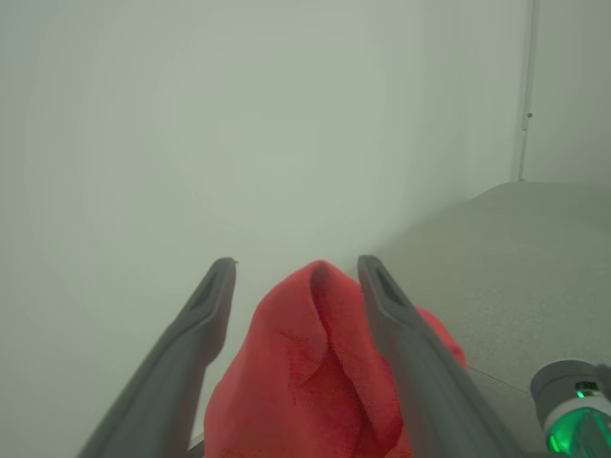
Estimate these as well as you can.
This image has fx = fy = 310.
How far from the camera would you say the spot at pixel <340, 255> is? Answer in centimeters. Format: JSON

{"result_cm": 86.4}

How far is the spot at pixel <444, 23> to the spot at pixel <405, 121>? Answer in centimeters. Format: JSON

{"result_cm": 29.5}

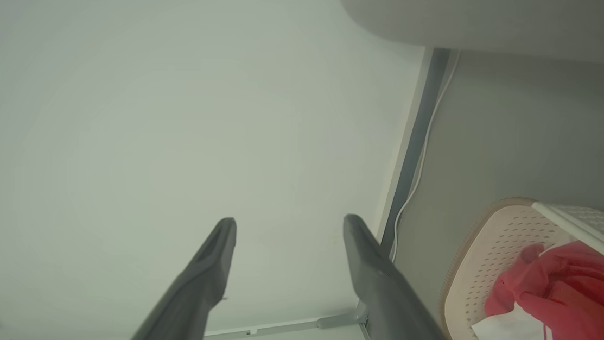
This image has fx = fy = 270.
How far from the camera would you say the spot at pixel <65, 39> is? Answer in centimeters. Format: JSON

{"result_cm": 48.7}

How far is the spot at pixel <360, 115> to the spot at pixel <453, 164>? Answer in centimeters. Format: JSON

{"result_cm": 24.7}

